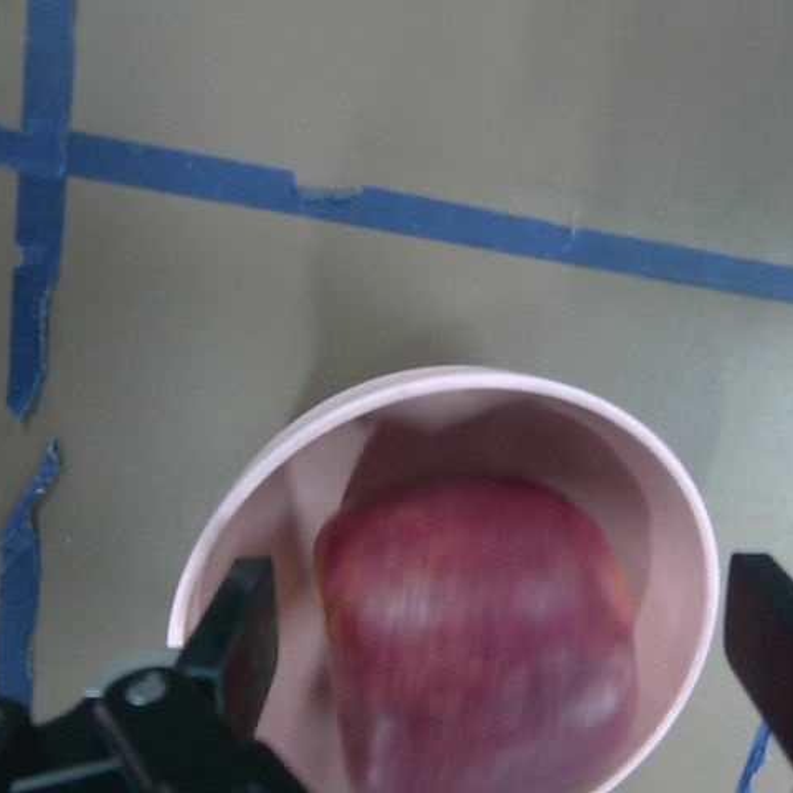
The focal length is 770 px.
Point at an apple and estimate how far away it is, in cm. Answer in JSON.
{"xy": [474, 598], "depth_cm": 15.5}
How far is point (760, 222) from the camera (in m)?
0.211
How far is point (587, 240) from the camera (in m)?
0.202
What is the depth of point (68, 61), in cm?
16.6
